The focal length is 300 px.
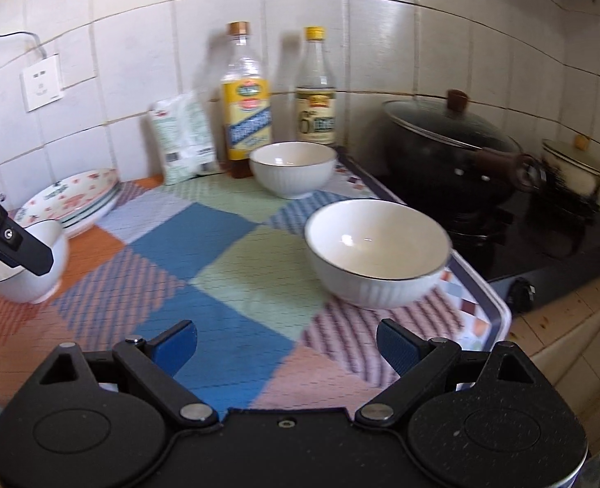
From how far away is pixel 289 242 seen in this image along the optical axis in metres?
0.335

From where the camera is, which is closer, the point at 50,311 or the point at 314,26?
the point at 50,311

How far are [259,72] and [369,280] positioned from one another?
0.392 meters

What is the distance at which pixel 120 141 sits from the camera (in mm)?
471

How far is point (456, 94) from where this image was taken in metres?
0.403

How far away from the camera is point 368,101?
541 mm

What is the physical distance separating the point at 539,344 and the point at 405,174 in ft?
1.151

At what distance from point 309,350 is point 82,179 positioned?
1.661 ft

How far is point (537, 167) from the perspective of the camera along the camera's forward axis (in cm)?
19.1

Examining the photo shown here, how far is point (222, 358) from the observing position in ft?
0.681

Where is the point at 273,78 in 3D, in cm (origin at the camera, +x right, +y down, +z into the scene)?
(-4.3, -29.3, 48.4)

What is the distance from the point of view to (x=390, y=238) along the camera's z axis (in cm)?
27.1

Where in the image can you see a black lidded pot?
(450, 147)

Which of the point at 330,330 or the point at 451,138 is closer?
the point at 330,330

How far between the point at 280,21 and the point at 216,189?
12.51 inches

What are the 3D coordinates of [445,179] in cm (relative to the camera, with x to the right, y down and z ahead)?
(20.7, -9.3, 39.4)

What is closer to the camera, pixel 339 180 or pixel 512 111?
pixel 339 180

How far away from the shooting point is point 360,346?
21.7cm

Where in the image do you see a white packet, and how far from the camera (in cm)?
(182, 139), 45.3 cm
